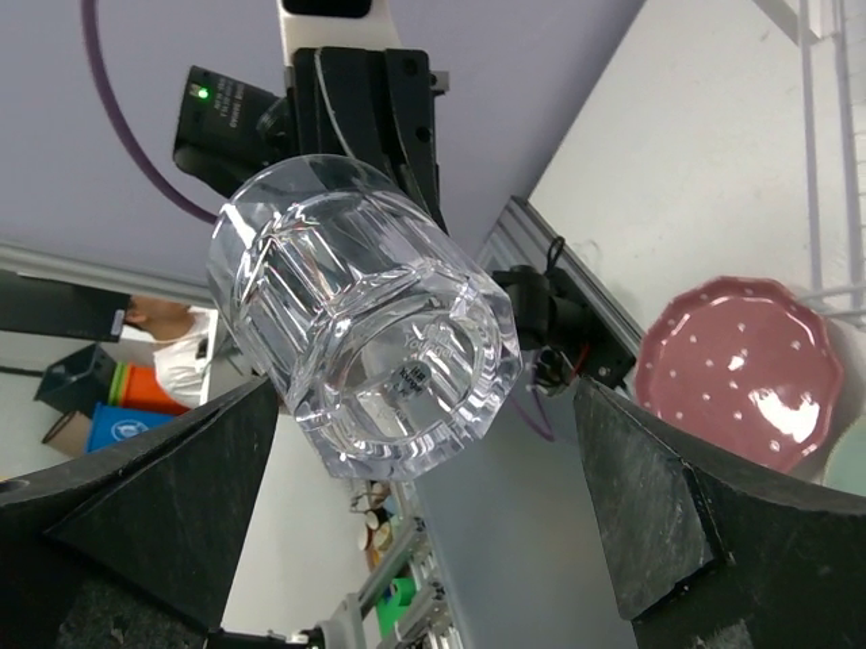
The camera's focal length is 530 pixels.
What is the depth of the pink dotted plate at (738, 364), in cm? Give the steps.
True span ≈ 17.9 cm
Edges: (656, 323), (834, 403)
Span in pixels = √((834 − 656)² + (403 − 323)²) = 195 px
Depth = focal length × true span ÷ span in pixels = 530 × 17.9 ÷ 195 = 48.7 cm
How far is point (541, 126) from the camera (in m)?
0.825
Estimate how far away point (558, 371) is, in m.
0.707
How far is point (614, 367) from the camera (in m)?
0.622
